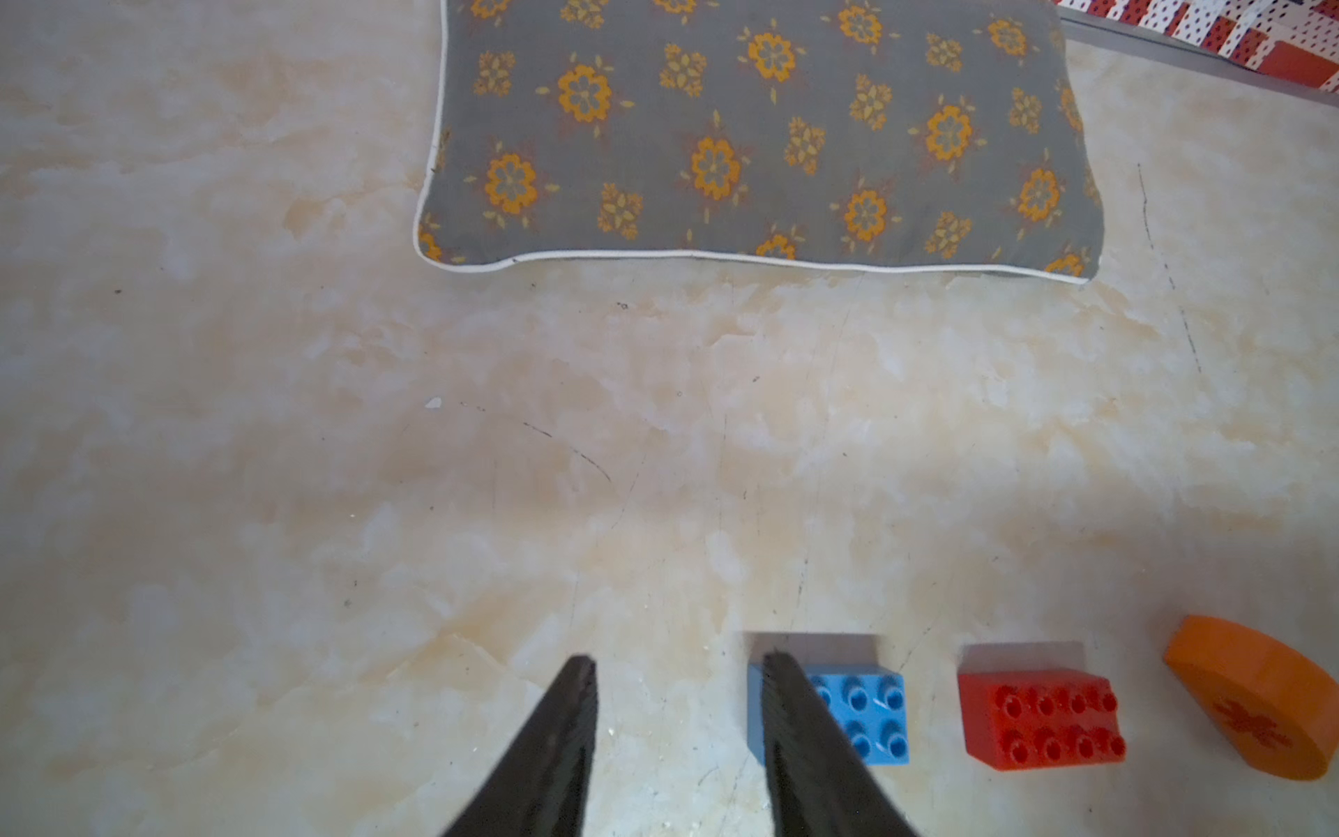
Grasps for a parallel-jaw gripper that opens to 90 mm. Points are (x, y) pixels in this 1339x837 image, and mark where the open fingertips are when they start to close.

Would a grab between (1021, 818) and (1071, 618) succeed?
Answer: Yes

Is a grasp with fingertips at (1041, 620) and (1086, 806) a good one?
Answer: Yes

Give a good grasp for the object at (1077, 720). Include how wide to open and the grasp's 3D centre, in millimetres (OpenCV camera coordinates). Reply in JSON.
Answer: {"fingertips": [[1020, 645], [1043, 785]], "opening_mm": 55, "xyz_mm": [166, 131, 220]}

